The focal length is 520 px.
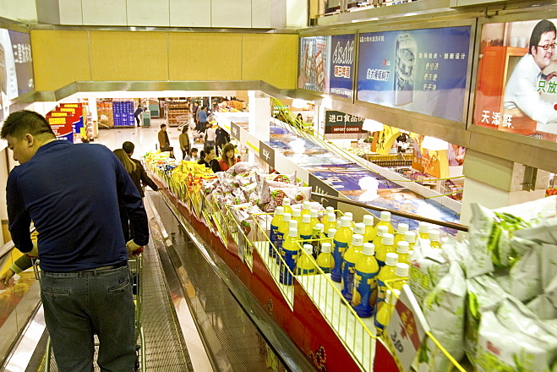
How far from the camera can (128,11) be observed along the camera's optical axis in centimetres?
875

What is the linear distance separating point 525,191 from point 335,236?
7.86 ft

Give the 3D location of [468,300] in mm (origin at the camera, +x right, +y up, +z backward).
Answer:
(595, -360, -1648)

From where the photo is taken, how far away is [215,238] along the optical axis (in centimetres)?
543

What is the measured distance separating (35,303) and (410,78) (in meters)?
4.50

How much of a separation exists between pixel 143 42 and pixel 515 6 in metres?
6.31

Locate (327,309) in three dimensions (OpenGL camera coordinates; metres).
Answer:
(0.25, -0.64, -2.70)

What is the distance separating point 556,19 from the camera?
12.7 feet

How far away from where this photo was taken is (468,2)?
4662 mm

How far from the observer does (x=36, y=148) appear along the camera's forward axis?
2.72m

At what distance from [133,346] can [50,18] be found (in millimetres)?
7444

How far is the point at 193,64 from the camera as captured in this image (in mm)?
9171

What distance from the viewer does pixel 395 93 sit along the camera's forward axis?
20.3 ft

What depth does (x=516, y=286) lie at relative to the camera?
1.64m

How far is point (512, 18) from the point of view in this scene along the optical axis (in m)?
4.28

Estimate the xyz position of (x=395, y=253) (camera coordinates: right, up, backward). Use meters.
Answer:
(0.58, -0.33, -2.58)

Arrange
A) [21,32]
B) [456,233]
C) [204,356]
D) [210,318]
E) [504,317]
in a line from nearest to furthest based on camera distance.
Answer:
[504,317] < [204,356] < [210,318] < [456,233] < [21,32]

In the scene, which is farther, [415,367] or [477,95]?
[477,95]

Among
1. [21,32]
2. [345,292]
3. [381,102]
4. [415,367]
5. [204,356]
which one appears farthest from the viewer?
[21,32]

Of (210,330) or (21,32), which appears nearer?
(210,330)

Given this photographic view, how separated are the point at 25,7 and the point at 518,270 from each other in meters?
9.20

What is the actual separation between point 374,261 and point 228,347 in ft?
5.70

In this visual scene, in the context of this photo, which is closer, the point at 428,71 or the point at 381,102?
the point at 428,71
